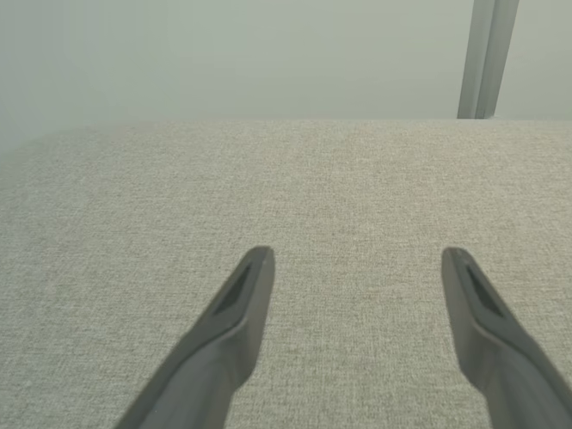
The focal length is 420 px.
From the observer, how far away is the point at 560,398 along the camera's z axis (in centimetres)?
6.2

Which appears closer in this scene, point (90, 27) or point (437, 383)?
point (437, 383)

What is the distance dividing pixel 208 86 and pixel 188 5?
0.118 meters

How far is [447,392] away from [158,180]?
238mm

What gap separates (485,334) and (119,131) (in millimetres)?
379

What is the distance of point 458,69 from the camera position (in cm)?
65.3

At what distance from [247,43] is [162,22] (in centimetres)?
12.1

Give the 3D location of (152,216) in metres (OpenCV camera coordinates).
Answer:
(-0.081, 0.002, 0.276)

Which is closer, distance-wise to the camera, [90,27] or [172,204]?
[172,204]

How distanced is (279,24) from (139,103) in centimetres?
26.2

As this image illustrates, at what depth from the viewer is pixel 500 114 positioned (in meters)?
0.687

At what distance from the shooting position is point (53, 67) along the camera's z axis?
70.2 centimetres

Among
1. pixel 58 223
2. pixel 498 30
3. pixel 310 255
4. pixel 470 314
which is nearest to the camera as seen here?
pixel 470 314

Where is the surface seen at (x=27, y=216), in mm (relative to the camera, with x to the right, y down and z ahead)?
(-166, 2, 295)

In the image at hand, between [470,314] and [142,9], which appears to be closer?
[470,314]

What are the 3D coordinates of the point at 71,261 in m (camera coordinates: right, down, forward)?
(-0.117, 0.027, 0.249)

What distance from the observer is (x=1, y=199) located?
0.320 meters

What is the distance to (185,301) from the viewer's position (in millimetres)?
214

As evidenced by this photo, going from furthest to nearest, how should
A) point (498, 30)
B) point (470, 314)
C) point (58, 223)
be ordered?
point (498, 30), point (58, 223), point (470, 314)

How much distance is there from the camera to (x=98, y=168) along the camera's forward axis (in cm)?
33.8

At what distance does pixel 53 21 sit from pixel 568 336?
0.745 m

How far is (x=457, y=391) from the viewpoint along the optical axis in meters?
0.159

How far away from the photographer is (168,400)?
70 millimetres
